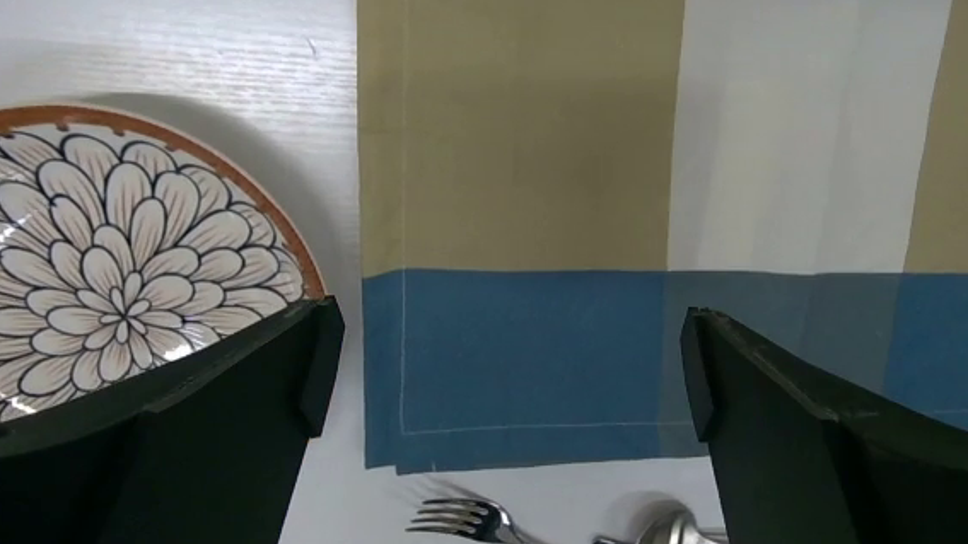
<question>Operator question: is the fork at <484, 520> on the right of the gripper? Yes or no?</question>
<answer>No.</answer>
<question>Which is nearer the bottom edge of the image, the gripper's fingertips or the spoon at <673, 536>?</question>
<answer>The spoon at <673, 536>.</answer>
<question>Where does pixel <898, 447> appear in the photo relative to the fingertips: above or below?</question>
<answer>Below.</answer>
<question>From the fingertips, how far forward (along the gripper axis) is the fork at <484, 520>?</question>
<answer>About 0.037 metres.</answer>
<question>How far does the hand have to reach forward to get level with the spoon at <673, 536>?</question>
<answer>About 0.033 metres.</answer>
